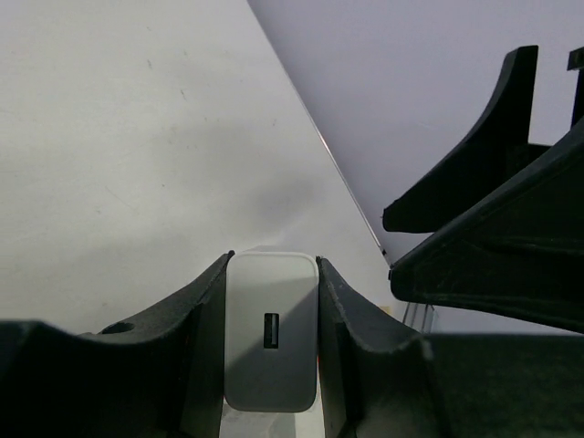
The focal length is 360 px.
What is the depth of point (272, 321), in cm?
11.7
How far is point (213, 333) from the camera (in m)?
0.100
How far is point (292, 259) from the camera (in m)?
0.121
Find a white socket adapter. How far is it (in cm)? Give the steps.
Position in the image: (272, 285)
Endpoints: (269, 410), (272, 251)
Size in pixels = √((272 − 269)² + (410 − 251)²) = 159 px
True size ≈ 5.1 cm
Distance from the camera = focal length × true size ÷ size in pixels = 360 × 5.1 ÷ 159 = 11.5 cm
